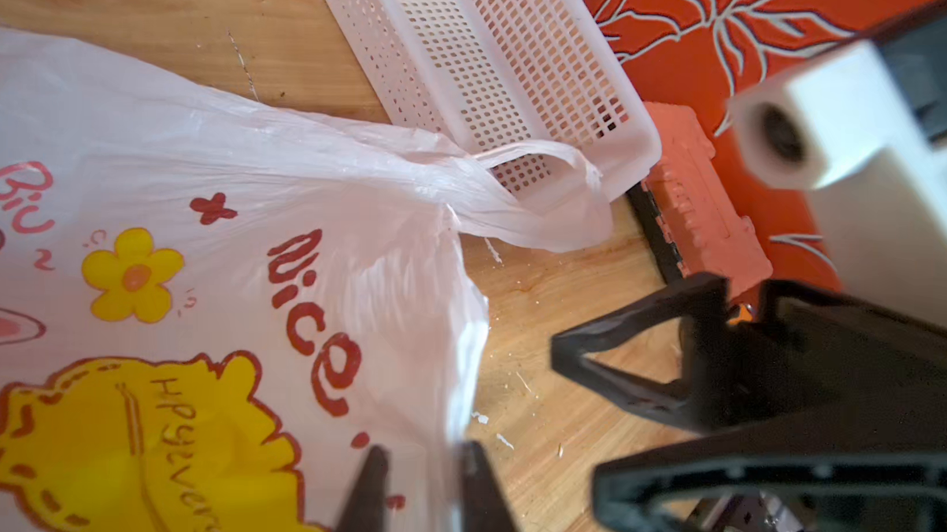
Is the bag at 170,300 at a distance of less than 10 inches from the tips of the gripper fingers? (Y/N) Y
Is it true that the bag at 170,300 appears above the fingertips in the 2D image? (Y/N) Y
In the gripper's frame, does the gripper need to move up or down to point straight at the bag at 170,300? down
